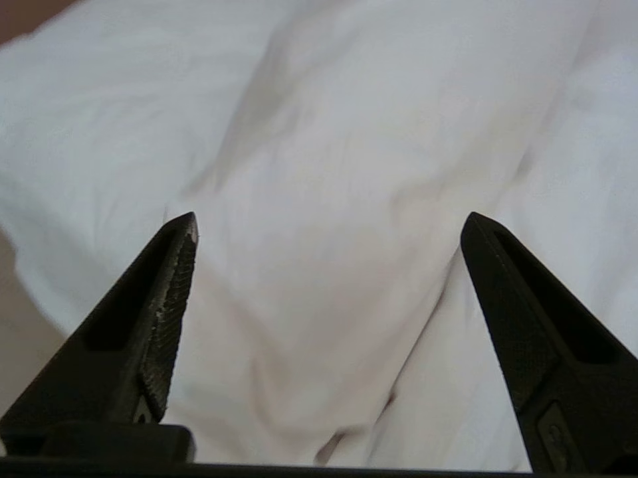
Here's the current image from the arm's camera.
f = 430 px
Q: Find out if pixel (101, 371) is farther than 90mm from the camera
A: no
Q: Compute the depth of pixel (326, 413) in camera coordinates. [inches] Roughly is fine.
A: about 11in
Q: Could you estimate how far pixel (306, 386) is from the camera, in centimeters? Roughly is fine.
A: about 27cm
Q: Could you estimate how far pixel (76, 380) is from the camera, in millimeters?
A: about 68mm
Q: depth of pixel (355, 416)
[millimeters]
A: about 269mm
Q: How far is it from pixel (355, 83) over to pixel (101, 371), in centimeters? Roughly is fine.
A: about 33cm
